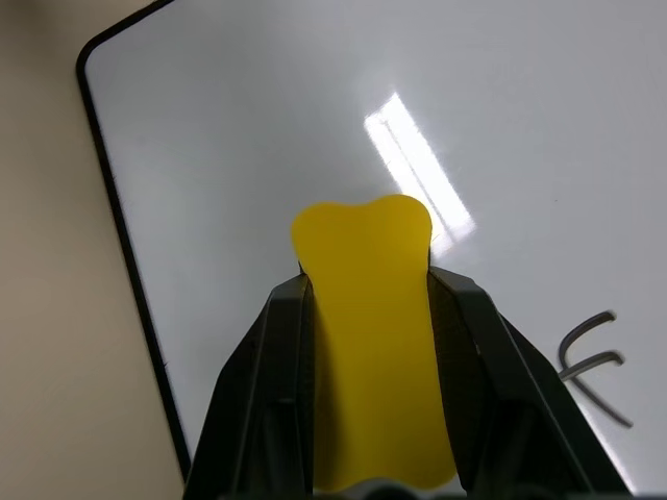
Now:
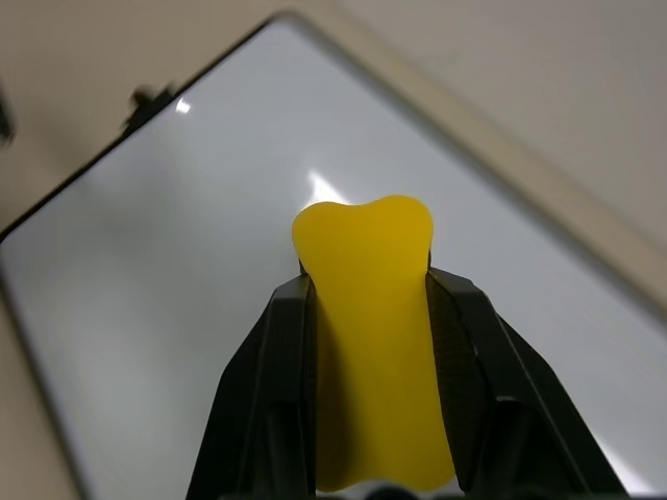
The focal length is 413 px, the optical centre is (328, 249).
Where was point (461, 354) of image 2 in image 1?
on the gripper
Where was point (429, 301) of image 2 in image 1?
on the gripper
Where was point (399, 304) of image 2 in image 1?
moved
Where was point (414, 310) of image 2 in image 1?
moved
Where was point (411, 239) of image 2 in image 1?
moved
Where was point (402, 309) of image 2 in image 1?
moved
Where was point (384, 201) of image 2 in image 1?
moved
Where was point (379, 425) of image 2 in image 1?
moved
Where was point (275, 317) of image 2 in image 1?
on the gripper
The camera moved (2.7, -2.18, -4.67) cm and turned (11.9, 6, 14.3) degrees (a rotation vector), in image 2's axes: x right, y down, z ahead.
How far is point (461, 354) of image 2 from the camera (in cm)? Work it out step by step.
Match in image 1: it moves with the camera, so can't triangulate
Depth ≈ 7.1 cm
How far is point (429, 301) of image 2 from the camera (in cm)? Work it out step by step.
Match in image 1: it moves with the camera, so can't triangulate
Depth ≈ 9.3 cm
